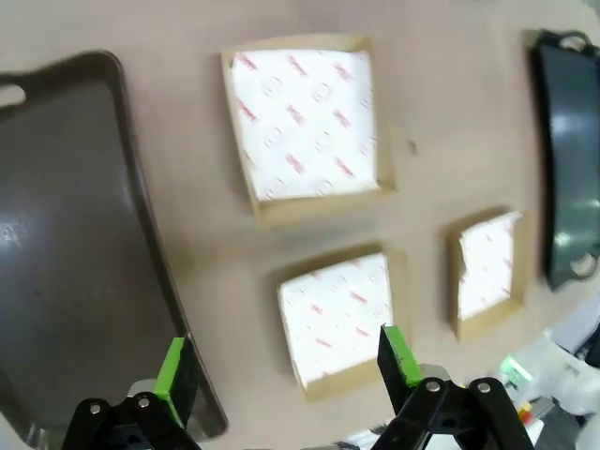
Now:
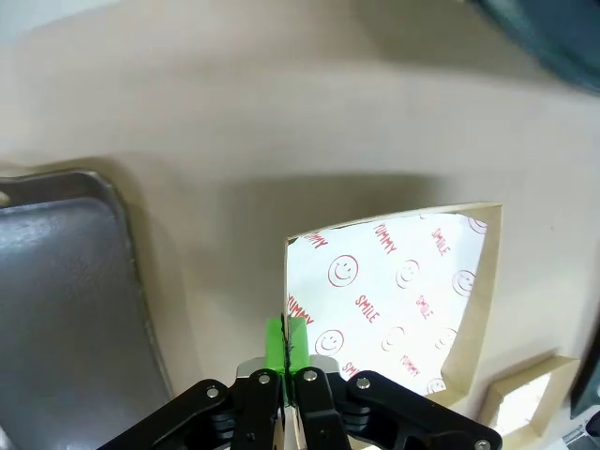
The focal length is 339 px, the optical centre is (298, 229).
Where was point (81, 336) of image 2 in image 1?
[76, 205]
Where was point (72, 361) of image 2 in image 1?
[66, 237]
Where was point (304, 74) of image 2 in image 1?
out of view
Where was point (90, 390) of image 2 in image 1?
[82, 267]
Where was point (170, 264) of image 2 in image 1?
[152, 121]
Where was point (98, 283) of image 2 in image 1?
[94, 148]
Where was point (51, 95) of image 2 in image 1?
[61, 18]
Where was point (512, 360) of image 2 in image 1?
[462, 208]
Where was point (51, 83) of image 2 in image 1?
[61, 11]
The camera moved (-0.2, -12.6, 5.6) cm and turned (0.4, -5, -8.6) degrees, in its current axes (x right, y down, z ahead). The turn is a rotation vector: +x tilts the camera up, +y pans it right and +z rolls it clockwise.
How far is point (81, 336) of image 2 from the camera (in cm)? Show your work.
Match in image 1: (76, 205)
Lens distortion: too large to triangulate
Depth ≈ 21.0 cm
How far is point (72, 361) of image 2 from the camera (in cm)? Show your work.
Match in image 1: (66, 237)
Lens distortion: too large to triangulate
Depth ≈ 21.4 cm
